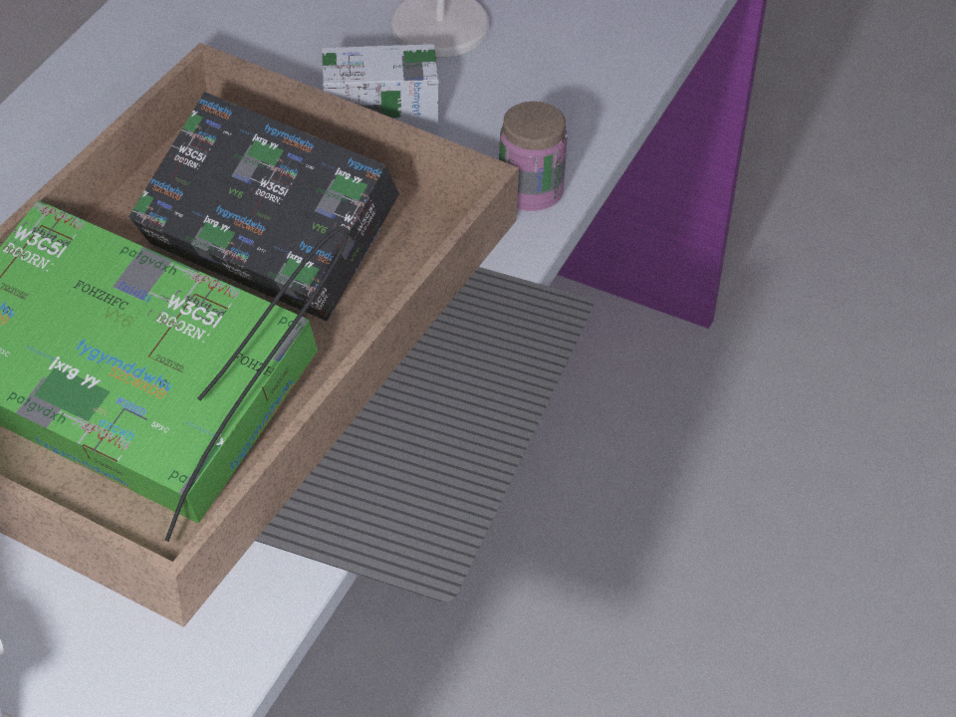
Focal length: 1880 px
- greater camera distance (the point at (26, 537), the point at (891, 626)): point at (891, 626)
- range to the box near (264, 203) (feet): 6
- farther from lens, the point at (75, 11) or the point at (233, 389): point at (75, 11)
